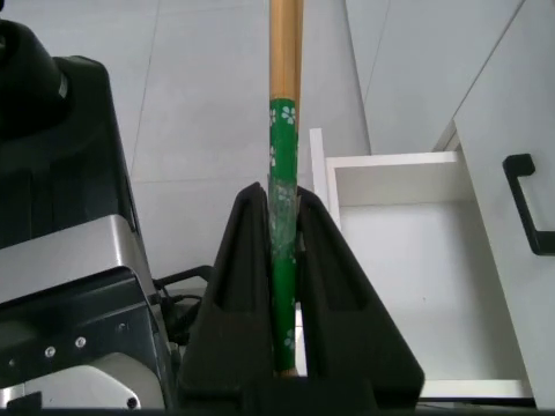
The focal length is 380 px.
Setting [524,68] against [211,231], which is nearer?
[524,68]

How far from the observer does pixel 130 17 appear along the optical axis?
5.045ft

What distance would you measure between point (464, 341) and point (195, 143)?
3.086 feet

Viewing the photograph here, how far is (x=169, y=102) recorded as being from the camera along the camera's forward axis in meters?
1.312

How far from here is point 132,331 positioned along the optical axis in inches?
11.80

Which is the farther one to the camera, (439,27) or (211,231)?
(211,231)

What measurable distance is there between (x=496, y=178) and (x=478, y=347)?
0.276m

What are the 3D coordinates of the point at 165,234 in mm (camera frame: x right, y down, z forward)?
(-336, 78, 1103)

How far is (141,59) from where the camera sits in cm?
142.2

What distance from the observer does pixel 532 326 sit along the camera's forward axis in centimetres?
39.2

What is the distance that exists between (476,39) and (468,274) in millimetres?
349

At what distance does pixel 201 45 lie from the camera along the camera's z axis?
140.3 cm

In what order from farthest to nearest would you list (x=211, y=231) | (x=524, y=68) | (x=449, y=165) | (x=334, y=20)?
(x=334, y=20) > (x=211, y=231) > (x=449, y=165) > (x=524, y=68)

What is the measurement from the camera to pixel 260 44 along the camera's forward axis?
136.1cm

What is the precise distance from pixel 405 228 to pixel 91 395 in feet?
1.759

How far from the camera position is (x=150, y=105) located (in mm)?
1319

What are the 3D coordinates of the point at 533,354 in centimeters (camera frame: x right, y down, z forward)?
(25.5, 14.6, 39.2)
